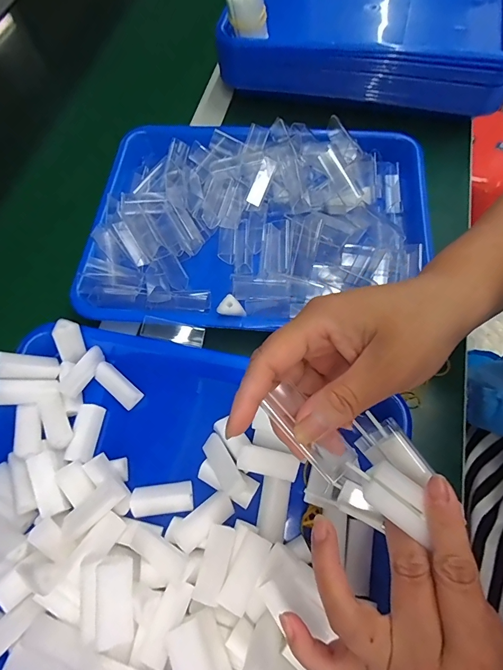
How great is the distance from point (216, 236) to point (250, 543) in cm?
28.1

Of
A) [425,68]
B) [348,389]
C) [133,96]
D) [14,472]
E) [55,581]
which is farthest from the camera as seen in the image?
[133,96]

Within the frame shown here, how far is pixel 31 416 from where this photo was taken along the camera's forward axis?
11.97 inches

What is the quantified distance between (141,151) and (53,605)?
427 millimetres

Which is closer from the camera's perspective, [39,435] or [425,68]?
[39,435]

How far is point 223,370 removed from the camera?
0.312 m

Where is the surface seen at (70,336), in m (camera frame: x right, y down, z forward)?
(-0.152, 0.002, 0.309)

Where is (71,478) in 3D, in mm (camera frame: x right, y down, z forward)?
(-133, 106, 271)

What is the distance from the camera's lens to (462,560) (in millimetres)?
172

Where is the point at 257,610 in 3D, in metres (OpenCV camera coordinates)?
(0.004, 0.181, 0.242)

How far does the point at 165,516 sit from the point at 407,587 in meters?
0.177

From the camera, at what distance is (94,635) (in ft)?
0.717

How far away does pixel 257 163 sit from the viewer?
0.382 meters

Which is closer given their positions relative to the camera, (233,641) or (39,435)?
(233,641)

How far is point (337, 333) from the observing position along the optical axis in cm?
18.3

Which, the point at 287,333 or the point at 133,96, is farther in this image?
the point at 133,96

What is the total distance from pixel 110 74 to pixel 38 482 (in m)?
1.337

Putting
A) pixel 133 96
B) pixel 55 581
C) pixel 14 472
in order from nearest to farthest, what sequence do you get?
pixel 55 581 < pixel 14 472 < pixel 133 96

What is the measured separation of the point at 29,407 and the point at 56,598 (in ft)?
0.467

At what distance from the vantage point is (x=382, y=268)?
1.137 ft

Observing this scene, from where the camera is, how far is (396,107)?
42.3 centimetres

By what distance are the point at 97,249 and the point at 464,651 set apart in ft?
1.243

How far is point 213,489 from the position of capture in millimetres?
289
